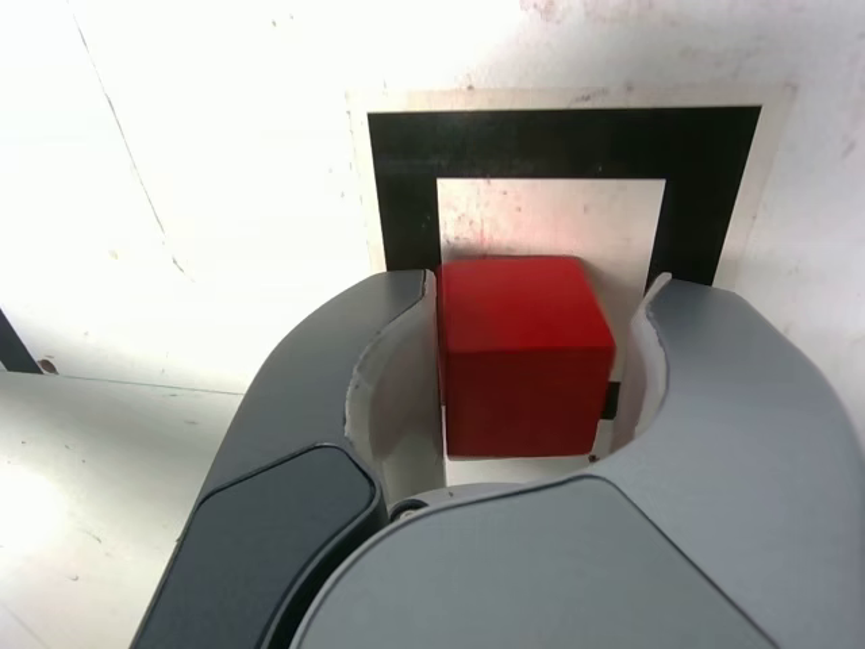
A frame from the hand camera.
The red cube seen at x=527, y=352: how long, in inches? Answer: 2.2 inches.
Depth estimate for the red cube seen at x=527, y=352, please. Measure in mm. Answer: 118 millimetres.
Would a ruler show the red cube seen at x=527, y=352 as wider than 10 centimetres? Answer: No.
